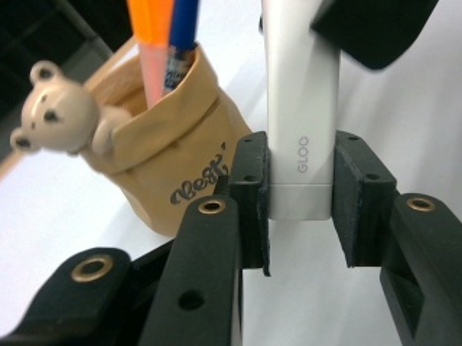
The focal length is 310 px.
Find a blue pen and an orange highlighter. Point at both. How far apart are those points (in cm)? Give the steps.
Blue pen: at (182, 51), depth ≈ 14.2 cm
Orange highlighter: at (158, 16), depth ≈ 13.7 cm
Gap across the image ≈ 1.7 cm
Depth gap = 14.2 - 13.7 = 0.5 cm
Distance = sqrt(gap across the image^2 + depth gap^2) = sqrt(1.7^2 + 0.5^2) = 1.8 cm
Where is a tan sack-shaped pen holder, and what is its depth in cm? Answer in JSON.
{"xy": [159, 147], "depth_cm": 13.7}
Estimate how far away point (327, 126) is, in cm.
9.0
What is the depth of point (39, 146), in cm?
11.9
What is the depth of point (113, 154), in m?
0.133
